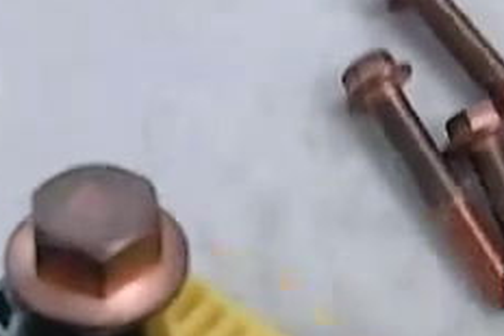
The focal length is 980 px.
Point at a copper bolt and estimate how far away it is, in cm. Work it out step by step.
Position in the image: (374, 79)
Opposite edges: (364, 58), (491, 302)
Apparent size = √((491 − 364)² + (302 − 58)²) = 275 px
Actual size ≈ 7.7 cm
Depth = focal length × actual size ÷ apparent size = 980 × 7.7 ÷ 275 = 27.4 cm
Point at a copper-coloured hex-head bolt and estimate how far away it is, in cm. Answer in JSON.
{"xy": [94, 259], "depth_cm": 10.7}
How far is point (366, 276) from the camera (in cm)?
26.8
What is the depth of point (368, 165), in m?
0.282
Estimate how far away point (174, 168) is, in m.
0.297
